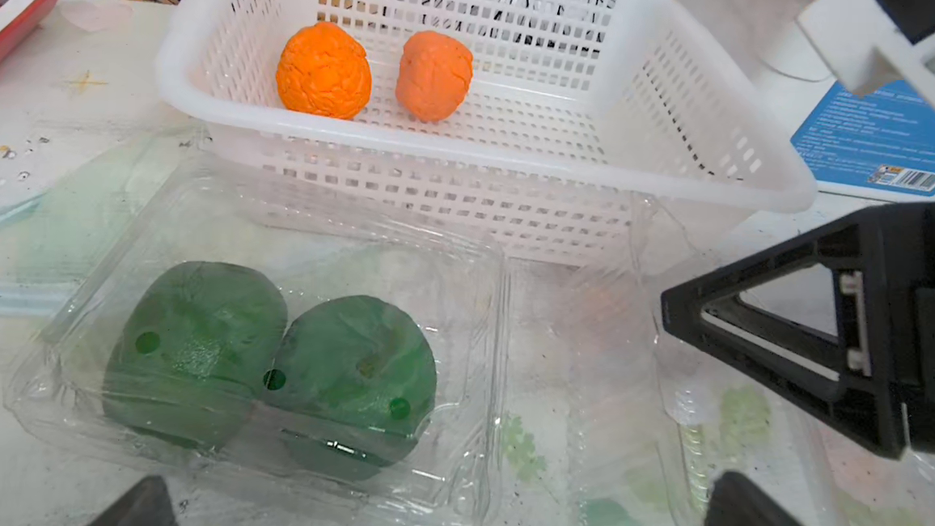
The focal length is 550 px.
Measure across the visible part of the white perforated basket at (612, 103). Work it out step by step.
Real size ≈ 34.5 cm
Opposite edges: (175, 15), (813, 181)
Apparent size = √((813 − 175)² + (181 − 15)²) = 659 px
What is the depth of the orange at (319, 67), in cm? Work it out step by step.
Real size ≈ 6.1 cm
Opposite edges: (279, 60), (370, 77)
Apparent size = √((370 − 279)² + (77 − 60)²) = 93 px
Depth = focal length × real size ÷ apparent size = 550 × 6.1 ÷ 93 = 36.1 cm
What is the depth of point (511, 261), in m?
0.345
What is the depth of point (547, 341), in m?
0.311
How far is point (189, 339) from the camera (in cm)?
20.6
